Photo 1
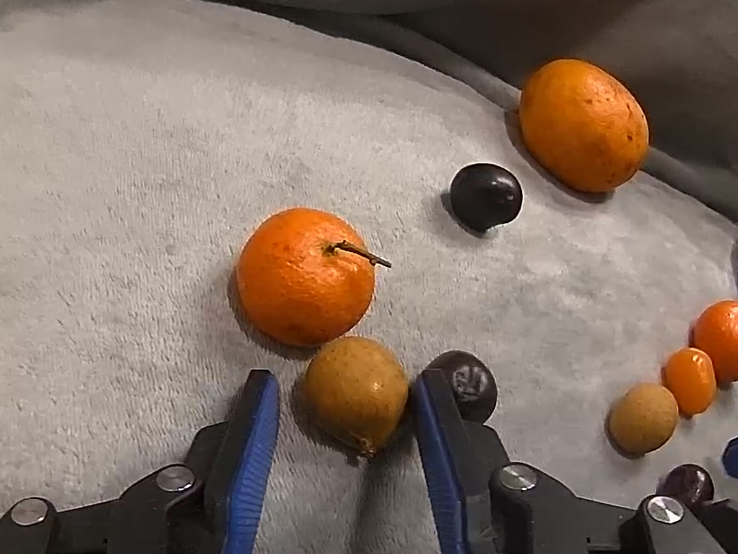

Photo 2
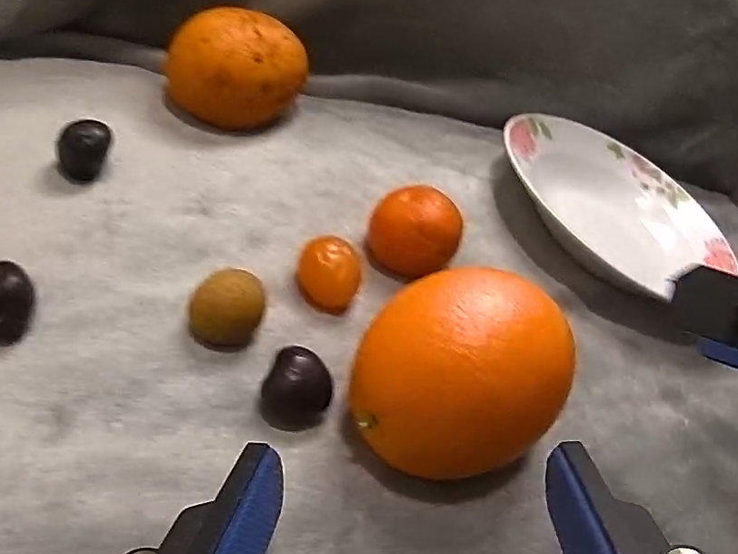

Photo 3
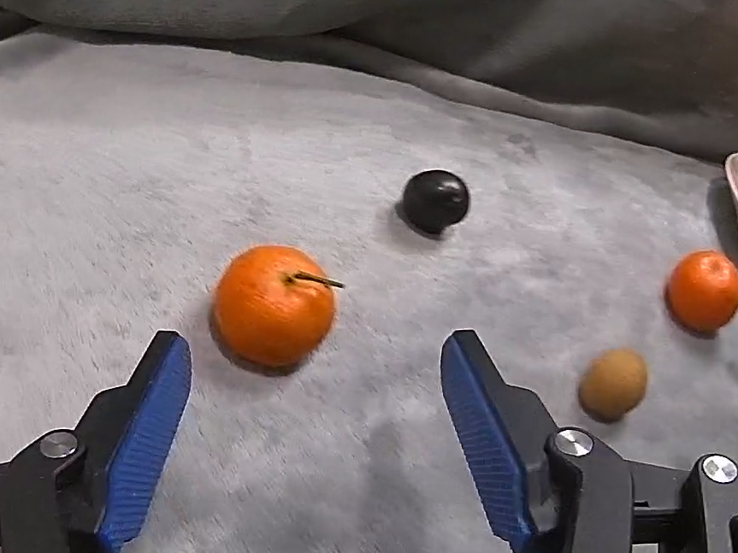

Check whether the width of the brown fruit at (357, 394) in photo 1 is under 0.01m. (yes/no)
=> no
